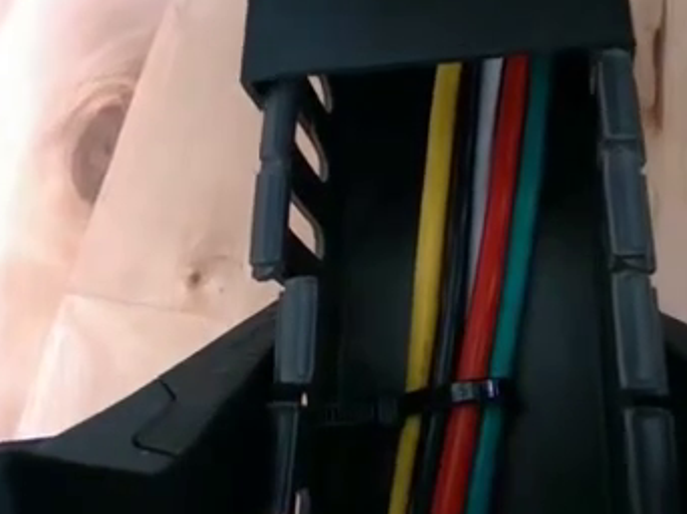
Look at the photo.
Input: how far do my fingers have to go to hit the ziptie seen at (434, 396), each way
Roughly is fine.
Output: 1 cm to the left; 1 cm down; 1 cm back.
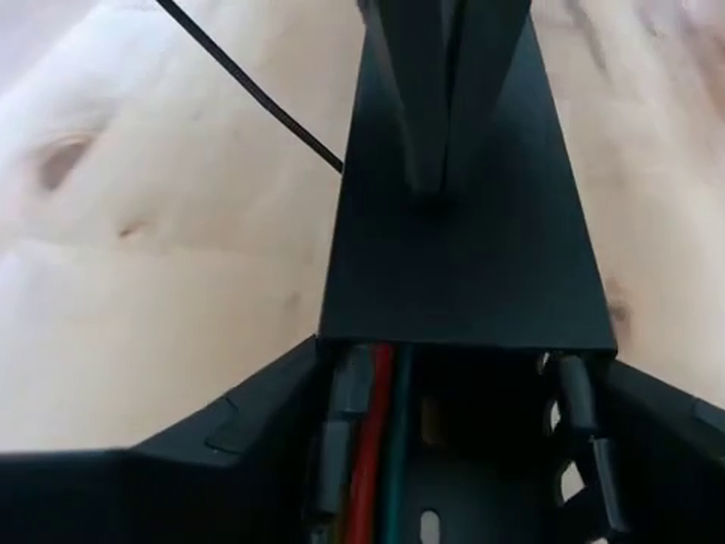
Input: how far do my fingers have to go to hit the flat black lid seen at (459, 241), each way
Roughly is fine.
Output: 0 cm to the right; 3 cm up; 0 cm back.
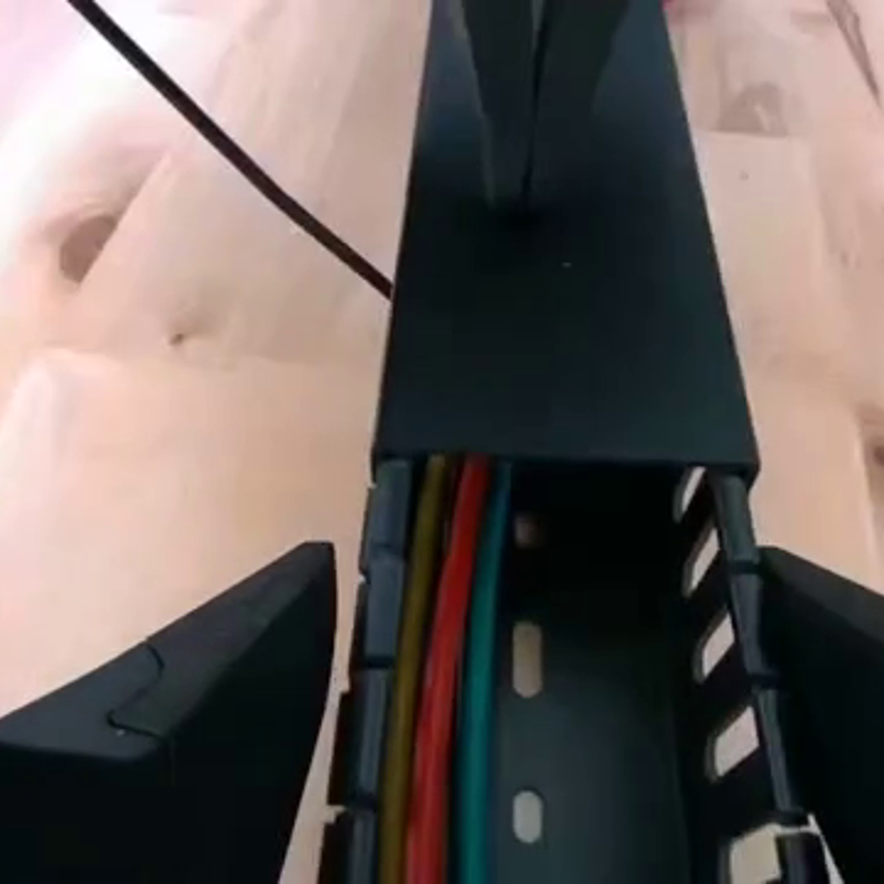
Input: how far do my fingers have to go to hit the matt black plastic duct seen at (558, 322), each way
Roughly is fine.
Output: 0 cm to the right; 3 cm up; 3 cm forward.
